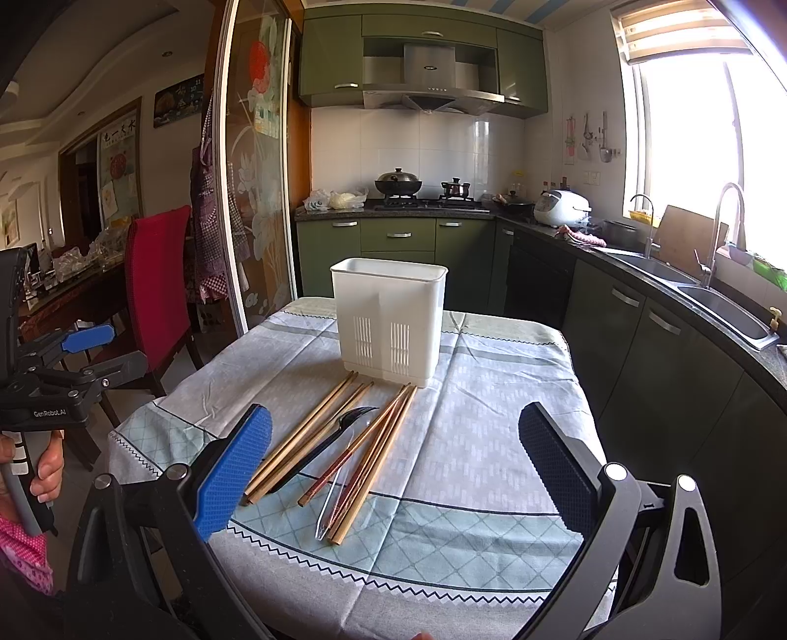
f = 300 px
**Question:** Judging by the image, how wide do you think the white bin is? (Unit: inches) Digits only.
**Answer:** 5.5

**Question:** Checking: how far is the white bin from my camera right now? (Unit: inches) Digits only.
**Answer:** 14.4

